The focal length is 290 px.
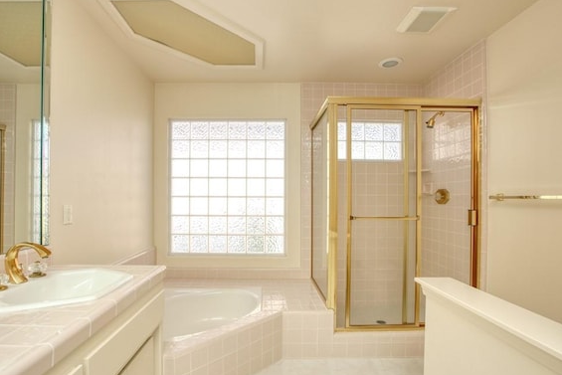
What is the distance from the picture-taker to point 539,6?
1.80 metres

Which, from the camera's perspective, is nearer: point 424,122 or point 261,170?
point 424,122

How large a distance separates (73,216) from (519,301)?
2757 mm

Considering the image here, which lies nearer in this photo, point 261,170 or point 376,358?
point 376,358

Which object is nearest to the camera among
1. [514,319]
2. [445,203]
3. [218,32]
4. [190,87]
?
[514,319]

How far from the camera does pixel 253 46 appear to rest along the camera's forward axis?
223 cm

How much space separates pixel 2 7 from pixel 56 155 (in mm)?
653

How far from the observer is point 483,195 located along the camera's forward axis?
2.20 meters

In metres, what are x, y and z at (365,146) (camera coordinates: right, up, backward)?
(0.70, 0.34, -2.49)

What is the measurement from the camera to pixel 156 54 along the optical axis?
233 cm

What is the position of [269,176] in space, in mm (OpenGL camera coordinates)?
(-130, 112, -3050)

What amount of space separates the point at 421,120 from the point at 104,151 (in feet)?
7.45

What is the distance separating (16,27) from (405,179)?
243 centimetres

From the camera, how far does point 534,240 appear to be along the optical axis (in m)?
1.79

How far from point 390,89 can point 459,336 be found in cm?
258

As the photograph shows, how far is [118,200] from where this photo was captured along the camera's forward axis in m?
2.19

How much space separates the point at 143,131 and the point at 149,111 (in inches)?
10.6

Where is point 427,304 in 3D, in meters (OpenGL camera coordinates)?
(0.62, -0.50, -1.26)

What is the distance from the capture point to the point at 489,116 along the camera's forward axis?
216 centimetres

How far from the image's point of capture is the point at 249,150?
3.06 metres

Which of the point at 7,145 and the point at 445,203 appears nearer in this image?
the point at 7,145

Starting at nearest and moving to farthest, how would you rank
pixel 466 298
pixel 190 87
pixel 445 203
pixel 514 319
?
pixel 514 319 → pixel 466 298 → pixel 445 203 → pixel 190 87

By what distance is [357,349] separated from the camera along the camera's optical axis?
2112mm
